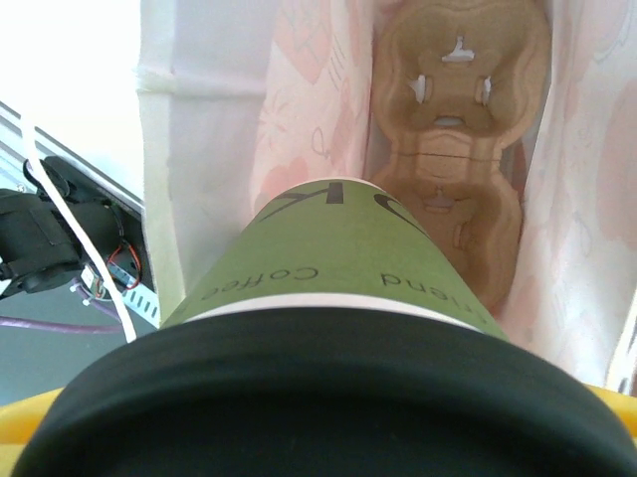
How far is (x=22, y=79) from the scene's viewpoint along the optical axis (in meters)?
0.428

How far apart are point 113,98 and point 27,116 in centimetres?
12.8

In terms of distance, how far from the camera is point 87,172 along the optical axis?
1.436ft

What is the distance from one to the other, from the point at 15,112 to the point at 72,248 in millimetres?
219

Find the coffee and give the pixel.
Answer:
(328, 258)

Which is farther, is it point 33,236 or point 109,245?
point 109,245

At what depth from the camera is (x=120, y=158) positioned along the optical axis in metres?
0.415

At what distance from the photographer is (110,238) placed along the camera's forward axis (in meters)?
0.415

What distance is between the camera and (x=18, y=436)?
6.3cm

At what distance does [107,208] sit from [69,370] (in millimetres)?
244

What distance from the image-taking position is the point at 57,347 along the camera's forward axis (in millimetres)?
506

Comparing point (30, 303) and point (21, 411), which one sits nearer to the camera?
point (21, 411)

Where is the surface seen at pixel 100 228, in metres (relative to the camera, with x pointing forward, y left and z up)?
(0.403, 0.222, 0.012)

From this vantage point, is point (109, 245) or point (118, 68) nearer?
point (118, 68)

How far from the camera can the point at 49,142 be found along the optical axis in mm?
442

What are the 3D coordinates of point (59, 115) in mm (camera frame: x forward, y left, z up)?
(425, 280, 137)

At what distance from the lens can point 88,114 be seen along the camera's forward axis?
0.413 metres

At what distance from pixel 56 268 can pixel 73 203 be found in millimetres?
138
